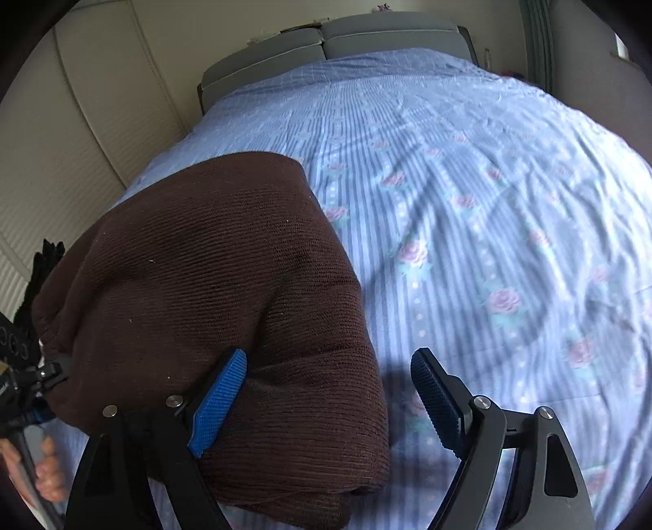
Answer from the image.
So how far away from us is the spot at (298,230) in this picture?
A. 0.190 m
B. 0.119 m
C. 0.305 m
B.
I'm trying to tell which is farther from the camera, the thick folded brown corduroy pants at pixel (211,310) or the blue flowery bed sheet at pixel (468,195).
A. the thick folded brown corduroy pants
B. the blue flowery bed sheet
B.
depth of the spot at (507,210)
A. 0.228 m
B. 0.150 m
B.
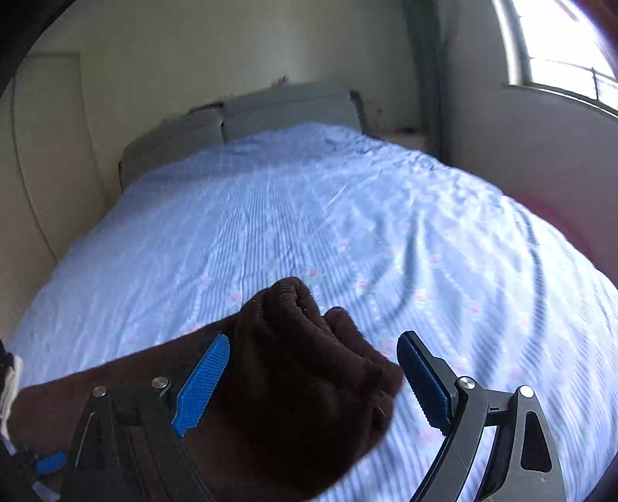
So how far away from us is the spot at (112,200) in this picture?
A. 2.545 m
B. 1.617 m
B.
I'm trying to tell which is farther from the camera, the pale blue striped sheet at pixel (347,231) or the spot at (354,272).
A. the spot at (354,272)
B. the pale blue striped sheet at pixel (347,231)
B.
depth of the spot at (257,364)
A. 0.395 m
B. 0.131 m
C. 0.228 m
D. 0.685 m
B.
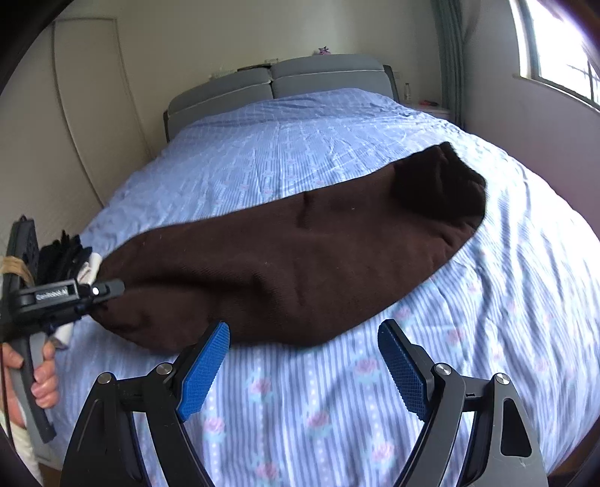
So how far away from us is the blue floral bed at pixel (338,127) in this picture?
A. 0.746 m
B. 0.452 m
A.
I'm trying to tell which is farther from the camera, the grey headboard at pixel (277,84) or the brown ribbed pants at pixel (300,259).
A. the brown ribbed pants
B. the grey headboard
B.
depth of the spot at (352,314)
A. 0.755 m
B. 0.409 m
C. 0.221 m
C.
